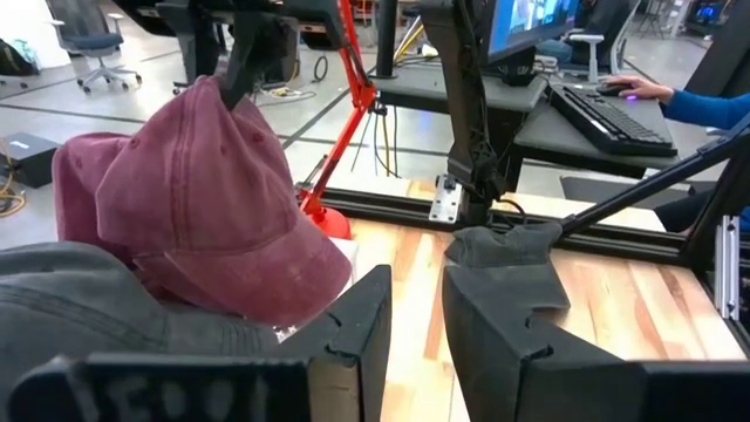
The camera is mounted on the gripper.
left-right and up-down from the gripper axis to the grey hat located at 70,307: Left: 19 cm / down: 7 cm
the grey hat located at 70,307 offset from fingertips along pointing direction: 9 cm
